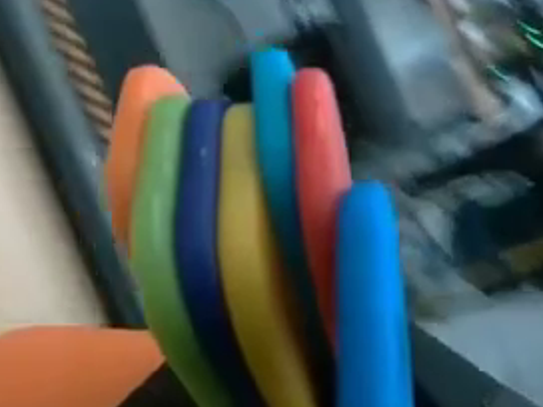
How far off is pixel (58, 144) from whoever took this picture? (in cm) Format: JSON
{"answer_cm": 36.6}

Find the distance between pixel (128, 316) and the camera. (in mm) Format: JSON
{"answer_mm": 366}

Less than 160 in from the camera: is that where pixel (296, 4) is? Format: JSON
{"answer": true}

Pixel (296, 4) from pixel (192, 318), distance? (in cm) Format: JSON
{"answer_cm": 263.3}

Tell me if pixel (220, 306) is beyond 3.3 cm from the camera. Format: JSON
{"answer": true}

